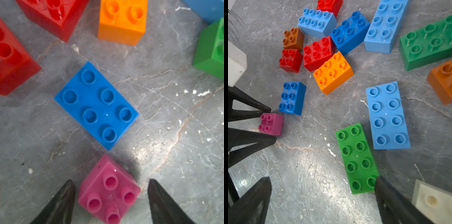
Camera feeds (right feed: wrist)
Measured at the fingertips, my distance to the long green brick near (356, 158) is 0.053 m.
